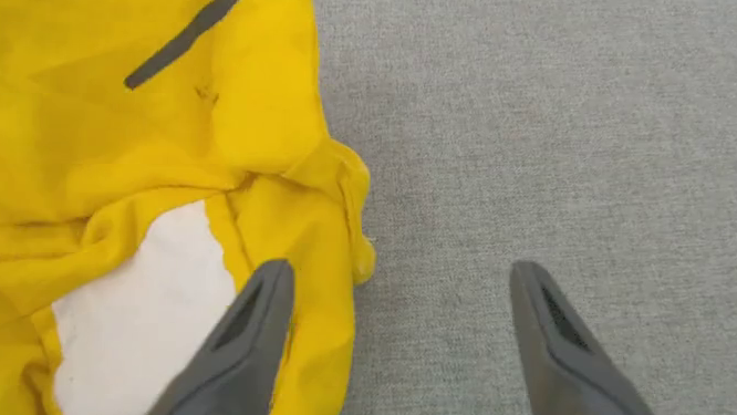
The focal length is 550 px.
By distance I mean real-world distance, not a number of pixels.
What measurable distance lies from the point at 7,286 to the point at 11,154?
38mm

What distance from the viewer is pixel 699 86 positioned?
0.223 m

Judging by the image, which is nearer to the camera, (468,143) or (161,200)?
(161,200)

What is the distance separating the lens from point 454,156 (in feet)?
0.674

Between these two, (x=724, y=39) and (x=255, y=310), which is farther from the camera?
(x=724, y=39)

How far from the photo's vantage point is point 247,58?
0.513 ft

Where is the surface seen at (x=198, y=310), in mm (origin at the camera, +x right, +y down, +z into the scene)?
(-46, 28, 152)

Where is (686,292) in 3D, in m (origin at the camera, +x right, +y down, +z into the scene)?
(0.106, 0.029, 0.175)

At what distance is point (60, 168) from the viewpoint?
0.169 metres

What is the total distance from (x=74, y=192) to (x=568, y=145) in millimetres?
171

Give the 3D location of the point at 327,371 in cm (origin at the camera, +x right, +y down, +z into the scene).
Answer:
(-1.0, 4.1, 13.9)

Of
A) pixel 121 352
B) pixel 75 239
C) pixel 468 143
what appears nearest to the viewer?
pixel 121 352

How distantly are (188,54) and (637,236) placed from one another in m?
0.159

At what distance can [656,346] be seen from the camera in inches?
6.58

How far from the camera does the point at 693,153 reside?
0.667 ft

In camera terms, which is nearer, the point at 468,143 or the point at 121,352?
the point at 121,352

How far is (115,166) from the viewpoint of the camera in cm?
17.1

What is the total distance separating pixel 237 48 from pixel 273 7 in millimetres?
16

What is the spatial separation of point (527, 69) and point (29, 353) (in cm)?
20.5

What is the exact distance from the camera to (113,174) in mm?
171

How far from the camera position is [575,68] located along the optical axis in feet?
0.754

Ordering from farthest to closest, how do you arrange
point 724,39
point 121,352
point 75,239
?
point 724,39 > point 75,239 > point 121,352

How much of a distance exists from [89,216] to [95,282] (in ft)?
0.073
